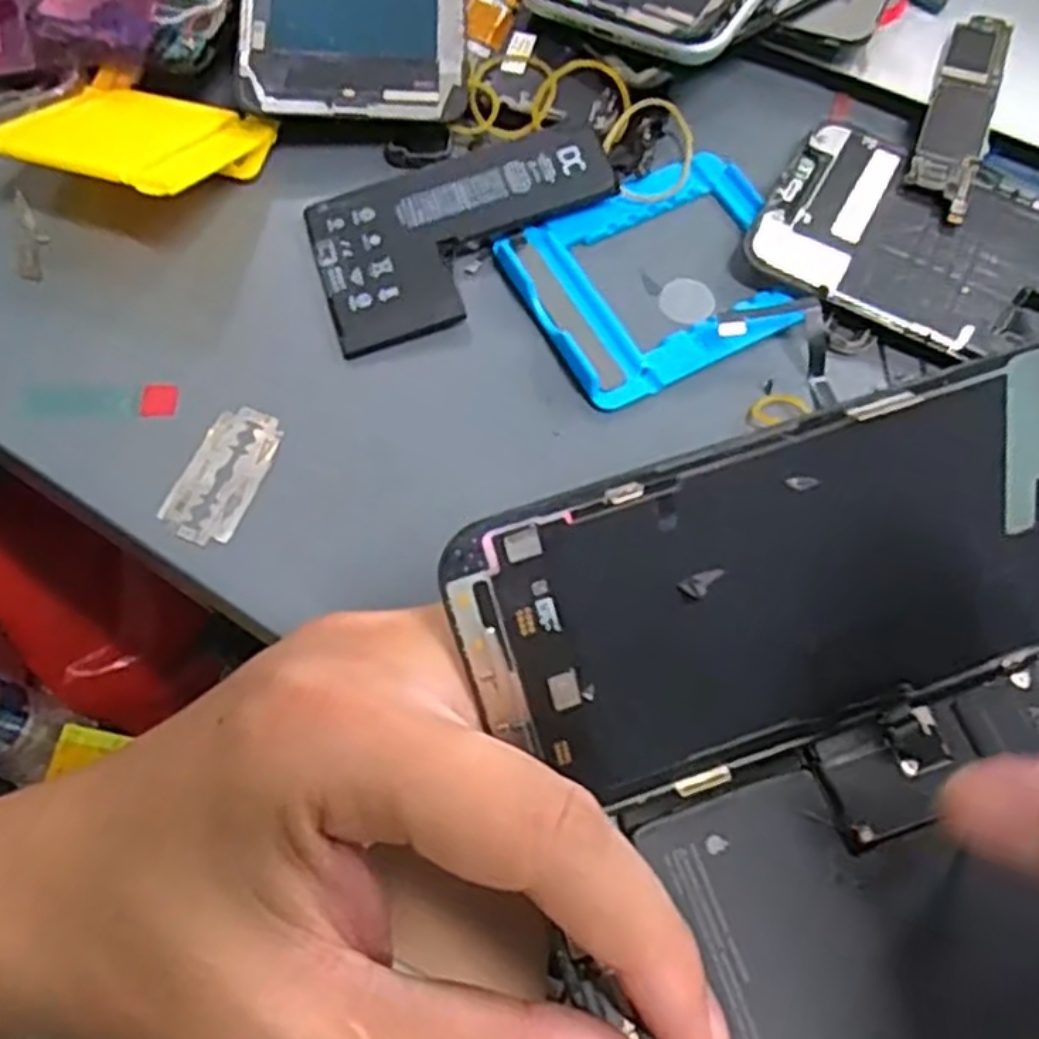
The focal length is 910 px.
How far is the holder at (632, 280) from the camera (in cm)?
27.4
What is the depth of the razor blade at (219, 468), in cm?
25.3
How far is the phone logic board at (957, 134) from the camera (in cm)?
29.2
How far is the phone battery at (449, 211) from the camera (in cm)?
28.2
